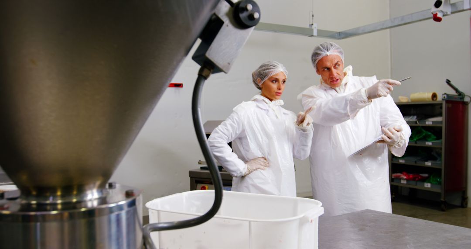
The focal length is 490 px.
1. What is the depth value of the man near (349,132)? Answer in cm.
Approximately 303.1 centimetres.
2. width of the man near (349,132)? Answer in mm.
It's about 598 millimetres across.
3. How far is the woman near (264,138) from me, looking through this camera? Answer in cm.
Approximately 299.8 centimetres.
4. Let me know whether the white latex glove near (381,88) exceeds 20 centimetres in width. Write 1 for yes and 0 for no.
0
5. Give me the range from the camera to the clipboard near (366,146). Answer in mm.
The camera is 2912 millimetres from the clipboard near (366,146).
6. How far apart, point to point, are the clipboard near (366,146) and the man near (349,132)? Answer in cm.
They're about 15.9 centimetres apart.
